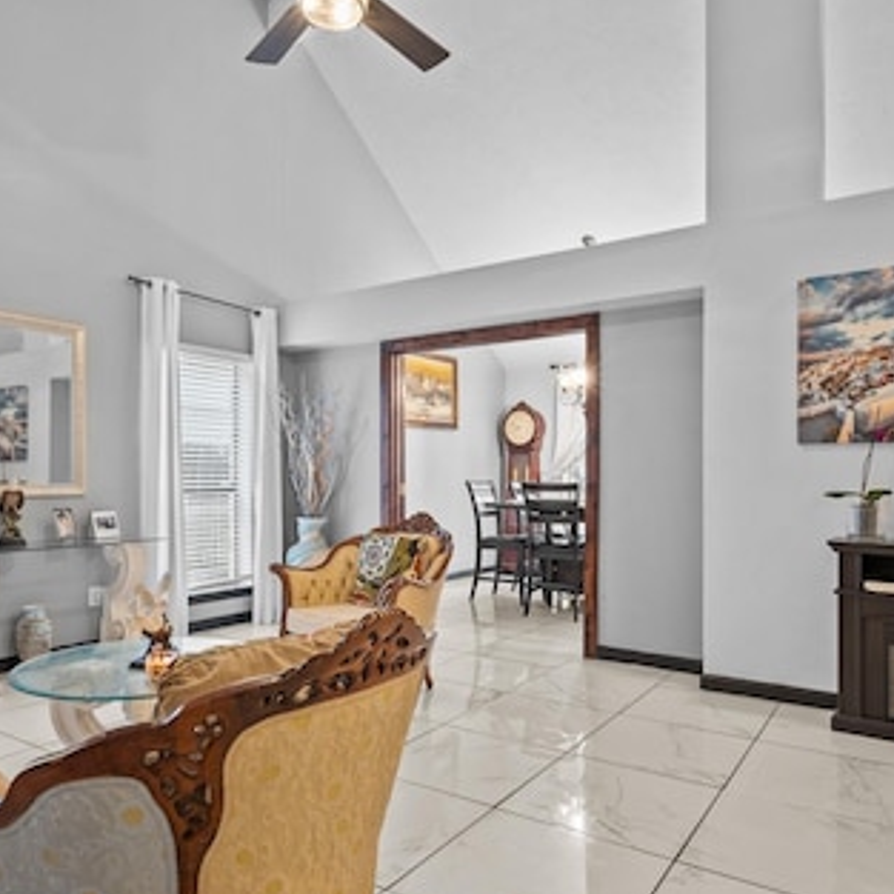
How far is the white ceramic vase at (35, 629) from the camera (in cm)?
444.1
